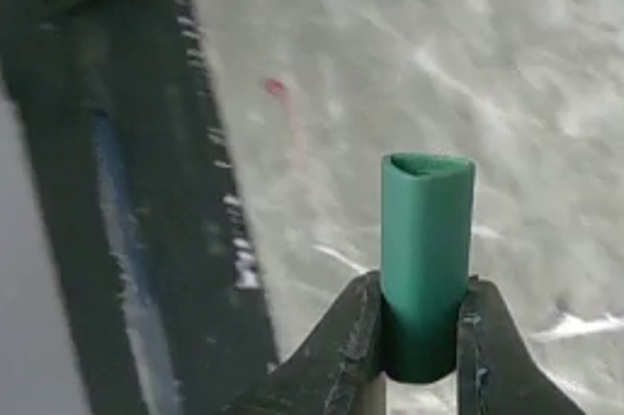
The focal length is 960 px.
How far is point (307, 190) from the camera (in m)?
0.314
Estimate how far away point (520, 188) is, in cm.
26.3
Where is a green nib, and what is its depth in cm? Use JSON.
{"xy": [426, 188], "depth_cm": 12.6}
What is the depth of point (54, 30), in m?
0.382
